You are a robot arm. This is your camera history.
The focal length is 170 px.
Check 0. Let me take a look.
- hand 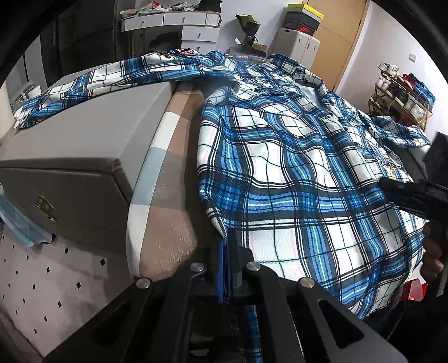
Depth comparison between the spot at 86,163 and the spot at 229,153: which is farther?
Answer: the spot at 229,153
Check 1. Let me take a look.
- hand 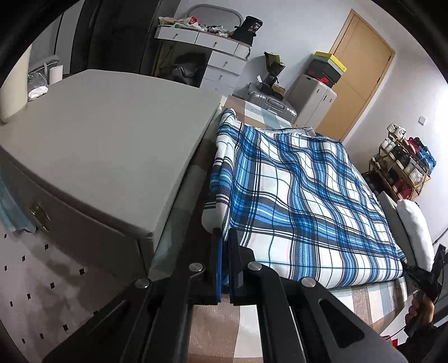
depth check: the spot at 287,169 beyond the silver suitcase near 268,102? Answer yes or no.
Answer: no
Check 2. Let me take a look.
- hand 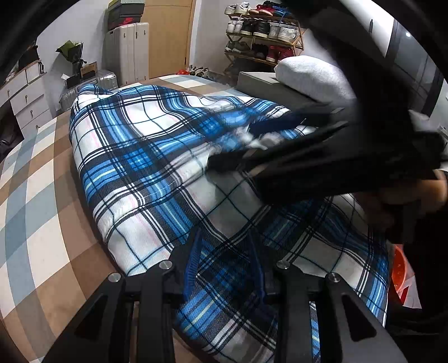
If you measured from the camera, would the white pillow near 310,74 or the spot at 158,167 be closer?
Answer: the spot at 158,167
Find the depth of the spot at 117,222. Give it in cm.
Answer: around 10.0 cm
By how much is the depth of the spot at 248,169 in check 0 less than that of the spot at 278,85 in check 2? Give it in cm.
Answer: 12.6 cm
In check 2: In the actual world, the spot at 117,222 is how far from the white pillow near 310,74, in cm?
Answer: around 35.5 cm
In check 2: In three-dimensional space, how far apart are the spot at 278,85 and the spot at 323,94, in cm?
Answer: around 9.7 cm
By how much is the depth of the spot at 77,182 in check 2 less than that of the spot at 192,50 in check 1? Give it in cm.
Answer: 110.0 cm
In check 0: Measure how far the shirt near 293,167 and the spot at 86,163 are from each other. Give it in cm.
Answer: around 20.0 cm
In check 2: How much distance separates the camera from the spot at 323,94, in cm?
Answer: around 23.6 cm
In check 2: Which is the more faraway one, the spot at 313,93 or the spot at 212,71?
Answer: the spot at 212,71
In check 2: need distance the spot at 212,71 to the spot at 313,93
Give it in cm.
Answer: around 171.7 cm
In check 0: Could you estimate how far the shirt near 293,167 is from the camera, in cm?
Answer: around 18.1 cm
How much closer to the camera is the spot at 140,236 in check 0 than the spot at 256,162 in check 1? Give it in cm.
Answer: 9.7 cm
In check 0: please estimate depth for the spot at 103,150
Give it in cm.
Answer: around 10.2 cm
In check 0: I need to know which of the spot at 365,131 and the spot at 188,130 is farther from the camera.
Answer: the spot at 365,131
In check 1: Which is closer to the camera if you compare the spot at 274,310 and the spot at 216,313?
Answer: the spot at 274,310
